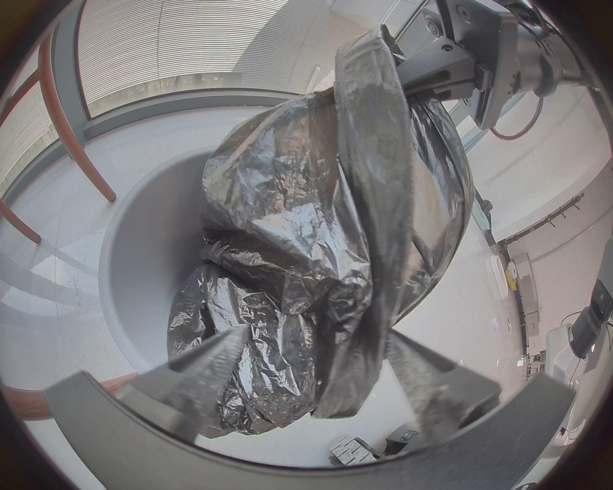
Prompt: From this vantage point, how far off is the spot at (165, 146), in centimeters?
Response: Around 35.7 cm

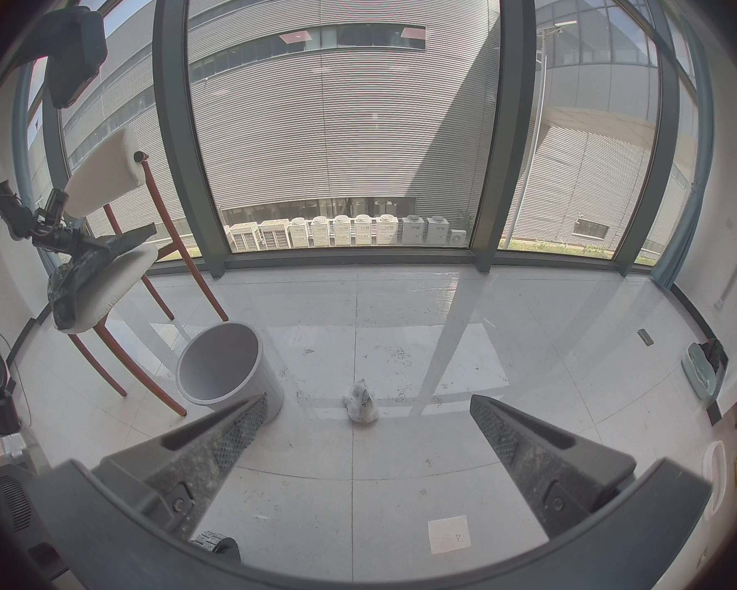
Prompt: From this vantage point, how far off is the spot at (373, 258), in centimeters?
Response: Around 109.3 cm

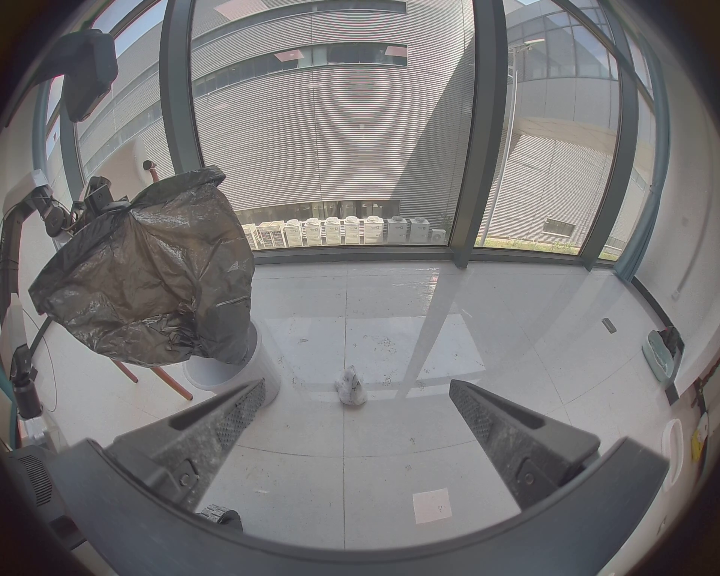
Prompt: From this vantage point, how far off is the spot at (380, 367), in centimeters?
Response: Around 62.9 cm

